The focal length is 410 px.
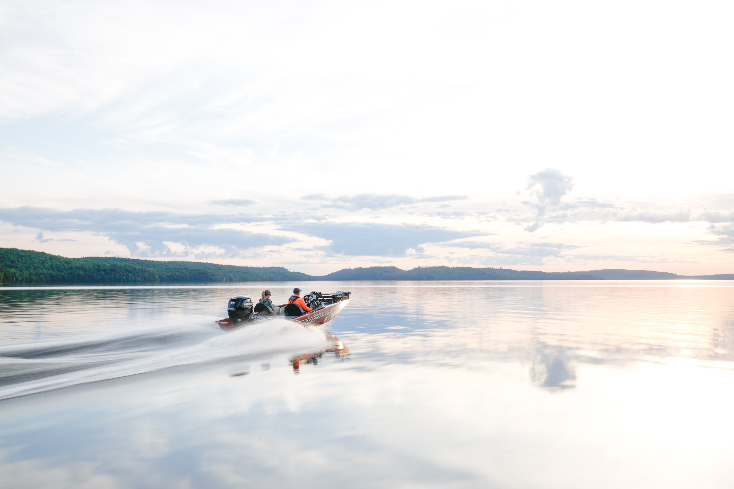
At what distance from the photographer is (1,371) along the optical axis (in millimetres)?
12406

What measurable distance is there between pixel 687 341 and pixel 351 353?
1479 centimetres

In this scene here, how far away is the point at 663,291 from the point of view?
247 feet

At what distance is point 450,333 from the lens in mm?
20750

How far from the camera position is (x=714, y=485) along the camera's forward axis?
5.98 meters

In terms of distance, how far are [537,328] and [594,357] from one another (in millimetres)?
8038

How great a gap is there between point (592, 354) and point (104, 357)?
18010 mm

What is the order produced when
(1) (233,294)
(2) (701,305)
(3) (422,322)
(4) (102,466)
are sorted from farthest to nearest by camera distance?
(1) (233,294)
(2) (701,305)
(3) (422,322)
(4) (102,466)

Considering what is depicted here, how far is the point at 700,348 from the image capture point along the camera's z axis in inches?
642

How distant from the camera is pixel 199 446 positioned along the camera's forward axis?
23.1 feet

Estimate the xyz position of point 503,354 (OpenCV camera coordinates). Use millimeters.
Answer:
(5136, 4120, 15312)

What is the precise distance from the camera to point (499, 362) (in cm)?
1398

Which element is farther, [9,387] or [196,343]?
[196,343]

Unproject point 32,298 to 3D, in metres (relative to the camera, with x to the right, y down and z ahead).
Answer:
(-40.75, 6.58, 49.59)

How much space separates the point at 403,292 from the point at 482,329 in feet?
153

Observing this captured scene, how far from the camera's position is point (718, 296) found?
56531 millimetres

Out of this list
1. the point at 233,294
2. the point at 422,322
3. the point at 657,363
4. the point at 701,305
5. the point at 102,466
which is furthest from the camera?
the point at 233,294

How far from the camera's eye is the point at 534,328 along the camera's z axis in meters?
22.5

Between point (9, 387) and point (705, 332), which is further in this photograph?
point (705, 332)

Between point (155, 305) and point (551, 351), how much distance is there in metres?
37.9

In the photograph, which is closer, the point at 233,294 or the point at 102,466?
the point at 102,466

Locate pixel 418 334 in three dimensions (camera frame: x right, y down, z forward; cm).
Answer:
(260, 452, 2047)

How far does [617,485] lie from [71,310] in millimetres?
39569
